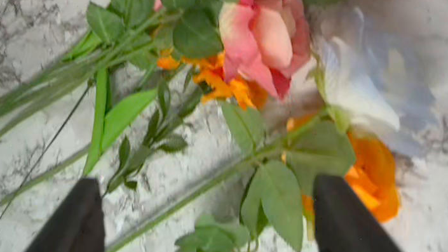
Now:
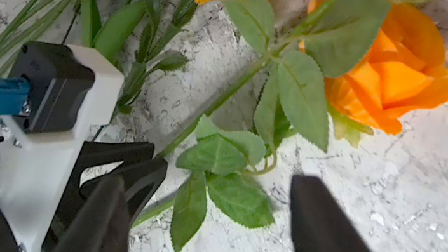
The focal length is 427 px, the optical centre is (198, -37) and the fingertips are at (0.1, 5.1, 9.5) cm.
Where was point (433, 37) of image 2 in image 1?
[387, 162]
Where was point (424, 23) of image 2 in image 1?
[382, 150]
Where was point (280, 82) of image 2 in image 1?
[263, 183]
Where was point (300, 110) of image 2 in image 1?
[279, 213]
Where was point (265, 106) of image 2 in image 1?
[250, 201]
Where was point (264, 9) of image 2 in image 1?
[255, 119]
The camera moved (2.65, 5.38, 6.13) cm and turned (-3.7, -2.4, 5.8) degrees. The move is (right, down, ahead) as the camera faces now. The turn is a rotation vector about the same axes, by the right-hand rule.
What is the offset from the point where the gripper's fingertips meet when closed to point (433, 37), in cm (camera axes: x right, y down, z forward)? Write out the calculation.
Match in image 1: (387, 162)
Lens distortion: small, but non-square pixels can throw off triangulation
Depth by eye: about 19.6 cm
Right of the camera: about 10.8 cm
Down from the camera: about 3.2 cm
Offset = (right, down, depth) - fingertips = (10.8, 3.2, 19.6) - (0.1, 5.1, 9.5) = (10.7, -1.9, 10.1) cm
Between the fingers? no
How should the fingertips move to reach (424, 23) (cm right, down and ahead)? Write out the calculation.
Match in image 1: (382, 150)
Lens distortion: small, but non-square pixels can throw off triangulation
Depth by eye: about 19.7 cm
Right of the camera: about 10.4 cm
Down from the camera: about 2.6 cm
Offset = (right, down, depth) - fingertips = (10.4, 2.6, 19.7) - (0.1, 5.1, 9.5) = (10.3, -2.5, 10.2) cm
Between the fingers? no
